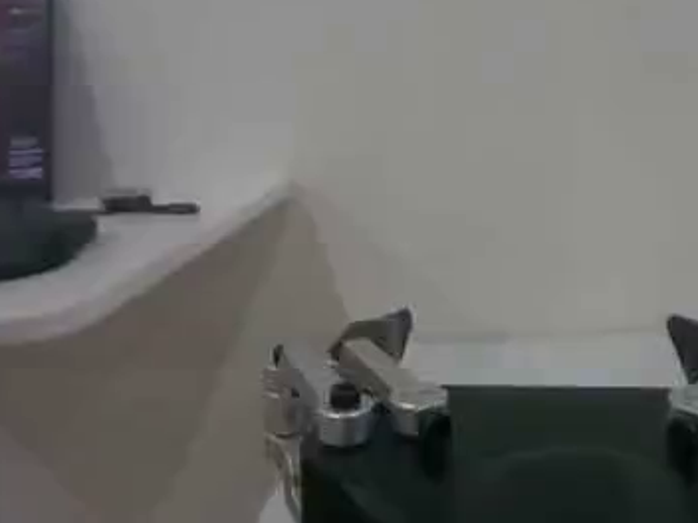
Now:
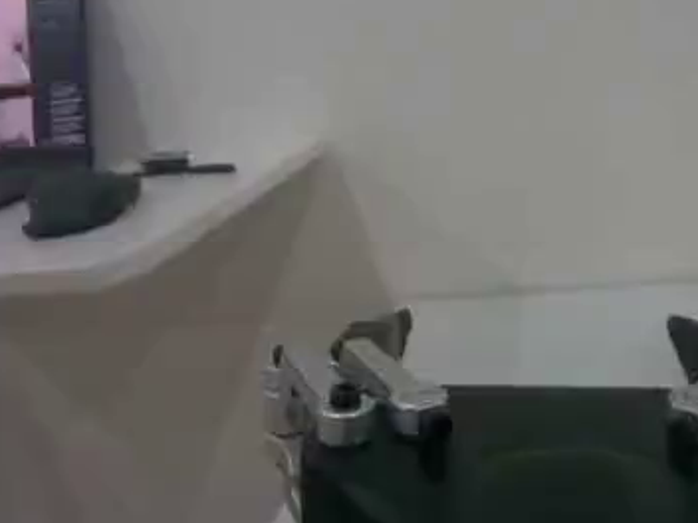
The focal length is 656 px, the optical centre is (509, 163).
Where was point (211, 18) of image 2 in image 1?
[182, 53]
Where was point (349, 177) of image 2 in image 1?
[318, 217]
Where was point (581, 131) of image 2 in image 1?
[554, 177]
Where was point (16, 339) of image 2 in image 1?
out of view
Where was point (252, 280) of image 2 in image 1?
[214, 320]
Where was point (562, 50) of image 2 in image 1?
[536, 95]
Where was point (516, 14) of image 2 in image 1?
[491, 59]
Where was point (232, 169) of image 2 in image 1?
[195, 209]
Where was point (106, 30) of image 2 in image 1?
[73, 61]
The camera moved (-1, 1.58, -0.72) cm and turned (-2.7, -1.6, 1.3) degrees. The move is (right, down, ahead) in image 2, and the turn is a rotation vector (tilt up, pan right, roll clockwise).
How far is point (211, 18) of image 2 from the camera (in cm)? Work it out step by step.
In image 1: (182, 53)
Lens distortion: small
Without the rotation = (182, 53) rotated by (2.7, 1.6, -1.3) degrees = (199, 30)
Parallax in x = 199 - 211 = -12 px
Pixels from centre = 199 - 509 = -310 px
Depth = (focal length * move right - pixels from centre * move ahead) / parallax = (656 * (-1) - (-310) * (-0.72)) / (-12) = (-656 - 223.2) / (-12) = -879.2 / (-12) = 73.3 cm
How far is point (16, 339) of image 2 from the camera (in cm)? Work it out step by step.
In image 1: out of view, so can't triangulate
Depth by eye ≈ 89.1 cm
